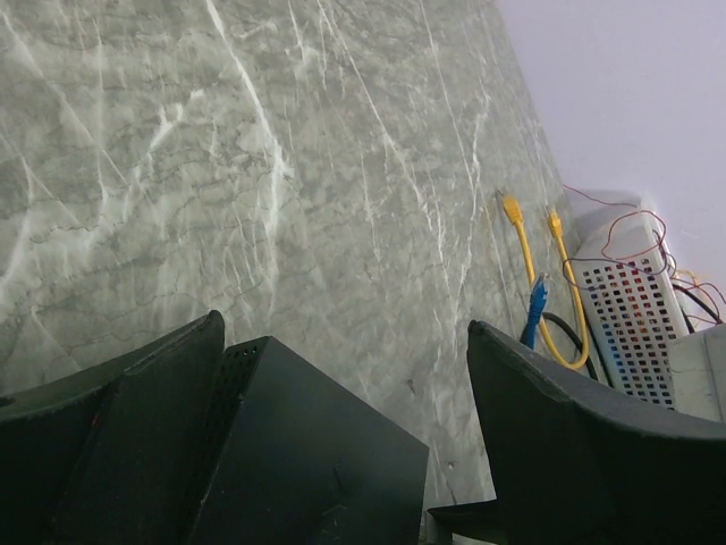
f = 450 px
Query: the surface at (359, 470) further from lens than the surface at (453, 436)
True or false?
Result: false
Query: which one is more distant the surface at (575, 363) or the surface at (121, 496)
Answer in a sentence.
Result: The surface at (575, 363) is further.
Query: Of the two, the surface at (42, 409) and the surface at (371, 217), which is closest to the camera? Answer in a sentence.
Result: The surface at (42, 409) is in front.
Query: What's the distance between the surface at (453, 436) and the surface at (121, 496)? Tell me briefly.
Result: Straight line: 20.9 centimetres.
